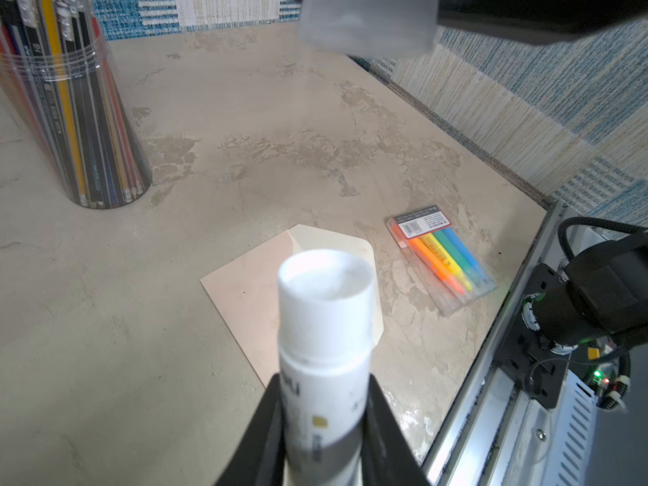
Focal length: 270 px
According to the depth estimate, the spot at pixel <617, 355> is 13.6 inches from the camera.
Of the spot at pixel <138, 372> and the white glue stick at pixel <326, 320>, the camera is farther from the spot at pixel <138, 372>.
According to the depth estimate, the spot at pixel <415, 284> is 13.6 inches from the camera.
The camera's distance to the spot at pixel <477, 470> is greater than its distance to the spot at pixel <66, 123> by 1.5 inches.
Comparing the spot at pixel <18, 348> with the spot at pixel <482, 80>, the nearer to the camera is the spot at pixel <18, 348>.
